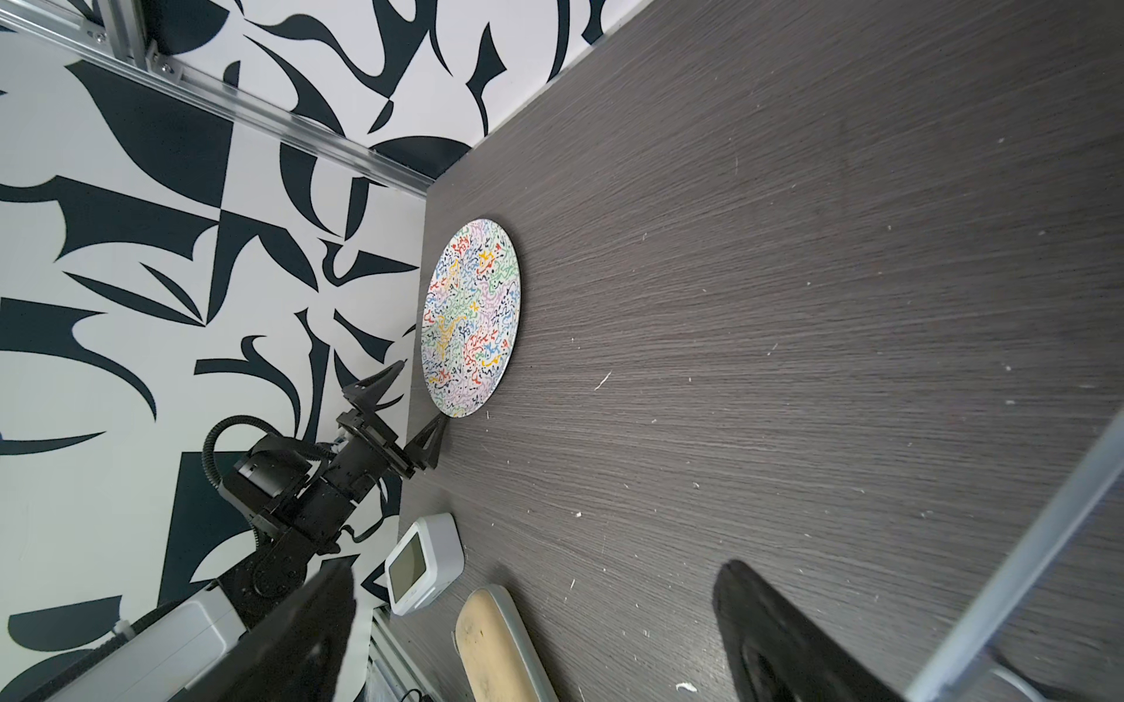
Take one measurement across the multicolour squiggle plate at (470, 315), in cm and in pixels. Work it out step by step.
Actual span ≈ 25.4 cm
Opposite edges: (456, 416), (484, 219)
Span in pixels = √((484 - 456)² + (416 - 219)²) = 199 px
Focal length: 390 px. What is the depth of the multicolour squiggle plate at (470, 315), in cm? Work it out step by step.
Depth = focal length · actual span / span in pixels = 390 · 25.4 / 199 = 49.8 cm
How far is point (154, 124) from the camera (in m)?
0.532
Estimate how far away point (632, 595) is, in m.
0.308
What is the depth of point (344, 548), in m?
0.664
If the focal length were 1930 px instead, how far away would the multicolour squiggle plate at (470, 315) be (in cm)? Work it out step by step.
Depth = focal length · actual span / span in pixels = 1930 · 25.4 / 199 = 246.3 cm
